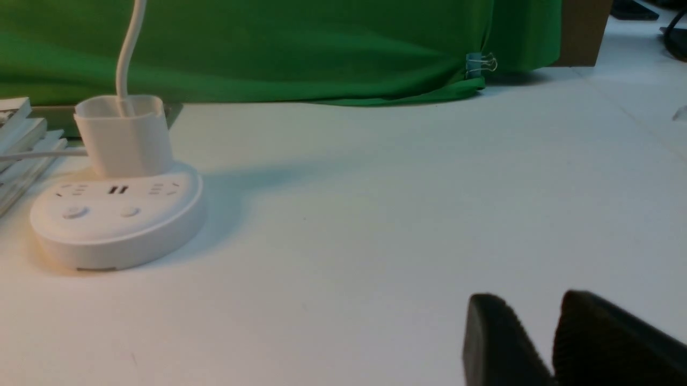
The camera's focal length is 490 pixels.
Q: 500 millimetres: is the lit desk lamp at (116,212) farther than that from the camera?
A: No.
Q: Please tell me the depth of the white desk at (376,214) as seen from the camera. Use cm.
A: The depth is 42.1 centimetres.
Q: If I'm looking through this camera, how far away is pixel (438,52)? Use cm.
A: Its depth is about 61.4 centimetres.
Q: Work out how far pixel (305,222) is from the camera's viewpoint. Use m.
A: Roughly 0.411 metres.
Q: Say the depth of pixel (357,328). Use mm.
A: About 315 millimetres from the camera.
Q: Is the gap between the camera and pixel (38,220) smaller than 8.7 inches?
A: No.
